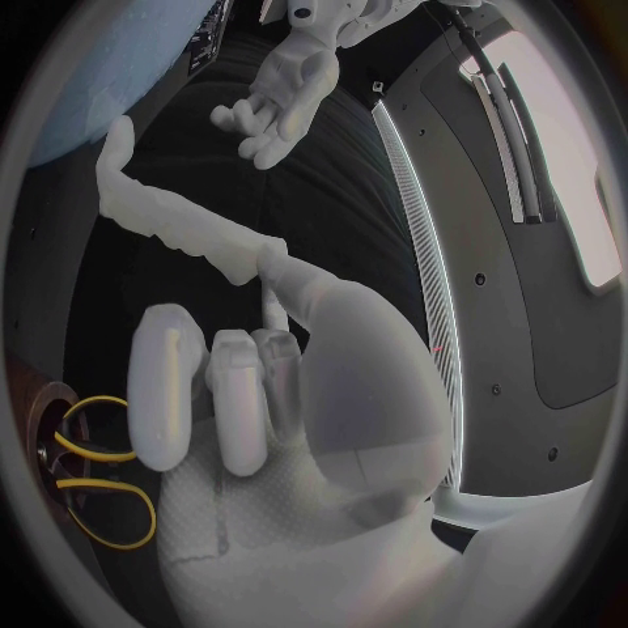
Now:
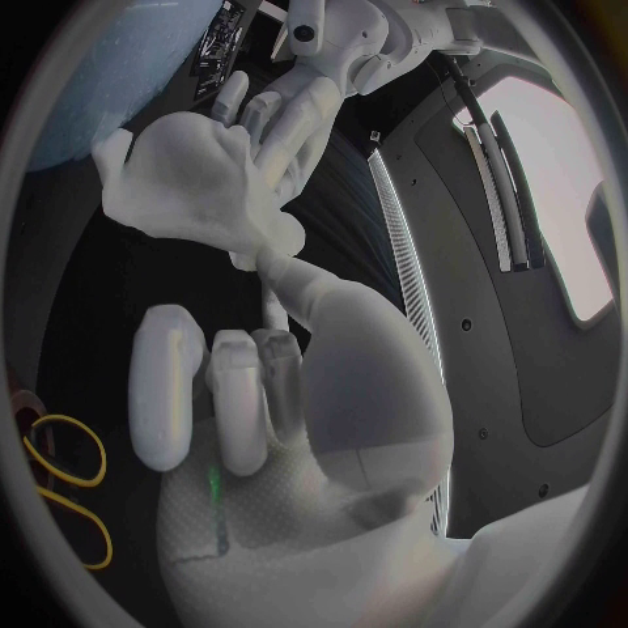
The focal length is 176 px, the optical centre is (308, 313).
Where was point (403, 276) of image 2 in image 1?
[414, 229]
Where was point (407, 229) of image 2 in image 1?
[417, 181]
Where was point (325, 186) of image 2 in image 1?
[329, 142]
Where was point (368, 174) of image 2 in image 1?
[373, 126]
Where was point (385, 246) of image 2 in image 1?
[394, 199]
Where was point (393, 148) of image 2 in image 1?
[397, 98]
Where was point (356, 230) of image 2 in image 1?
[364, 185]
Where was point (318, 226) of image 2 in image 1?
[325, 184]
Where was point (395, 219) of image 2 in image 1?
[404, 171]
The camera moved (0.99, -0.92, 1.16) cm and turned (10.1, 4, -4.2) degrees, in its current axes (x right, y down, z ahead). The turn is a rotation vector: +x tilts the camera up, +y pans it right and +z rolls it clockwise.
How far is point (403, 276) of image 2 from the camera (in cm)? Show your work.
In image 1: (414, 229)
Lens distortion: too large to triangulate
Depth by eye: about 137.6 cm
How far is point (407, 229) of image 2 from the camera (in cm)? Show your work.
In image 1: (417, 181)
Lens distortion: too large to triangulate
Depth by eye: about 145.2 cm
